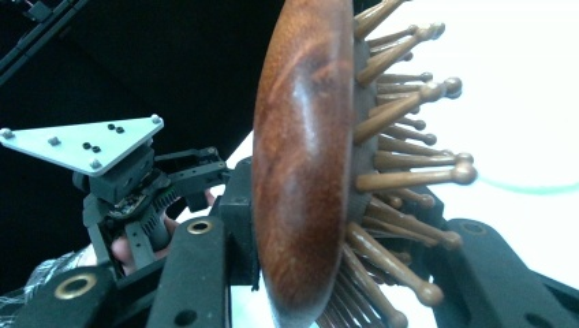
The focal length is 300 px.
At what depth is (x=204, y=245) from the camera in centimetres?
6.8

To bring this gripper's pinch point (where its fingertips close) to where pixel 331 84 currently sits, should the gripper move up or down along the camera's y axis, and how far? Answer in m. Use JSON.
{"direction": "up", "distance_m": 0.021}

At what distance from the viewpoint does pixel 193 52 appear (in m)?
1.135

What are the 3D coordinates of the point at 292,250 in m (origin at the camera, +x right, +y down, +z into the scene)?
(0.001, 0.017, 0.057)

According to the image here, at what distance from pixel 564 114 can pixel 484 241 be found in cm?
26.5

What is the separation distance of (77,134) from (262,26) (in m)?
1.175

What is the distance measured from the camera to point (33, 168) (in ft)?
3.164

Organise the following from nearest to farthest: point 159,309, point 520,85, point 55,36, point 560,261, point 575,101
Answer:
point 159,309 < point 560,261 < point 575,101 < point 520,85 < point 55,36

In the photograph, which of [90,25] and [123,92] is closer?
[90,25]

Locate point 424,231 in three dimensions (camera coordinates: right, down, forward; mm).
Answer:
(32, 16, 70)

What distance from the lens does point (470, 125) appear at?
0.295 metres

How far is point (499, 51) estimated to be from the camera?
0.329 metres

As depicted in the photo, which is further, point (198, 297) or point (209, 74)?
point (209, 74)

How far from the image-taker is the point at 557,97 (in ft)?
0.858

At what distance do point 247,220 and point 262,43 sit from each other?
1.304 metres

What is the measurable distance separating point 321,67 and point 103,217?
0.218 metres

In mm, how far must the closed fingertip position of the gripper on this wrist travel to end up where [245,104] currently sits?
1269

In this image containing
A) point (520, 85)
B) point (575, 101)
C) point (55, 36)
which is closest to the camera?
point (575, 101)

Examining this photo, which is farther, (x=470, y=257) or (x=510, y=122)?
(x=510, y=122)

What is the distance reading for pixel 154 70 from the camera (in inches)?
42.90

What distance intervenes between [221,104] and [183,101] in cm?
16.1

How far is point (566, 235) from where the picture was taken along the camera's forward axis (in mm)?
202

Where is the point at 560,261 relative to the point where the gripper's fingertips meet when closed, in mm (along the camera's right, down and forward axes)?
(172, 59, 84)

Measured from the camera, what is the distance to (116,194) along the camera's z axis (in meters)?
0.217

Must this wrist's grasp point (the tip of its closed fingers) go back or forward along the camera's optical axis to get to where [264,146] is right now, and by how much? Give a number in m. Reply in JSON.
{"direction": "back", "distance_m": 0.051}

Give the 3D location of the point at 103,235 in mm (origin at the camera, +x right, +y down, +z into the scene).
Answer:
(-131, 51, 208)

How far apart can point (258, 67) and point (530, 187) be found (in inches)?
47.20
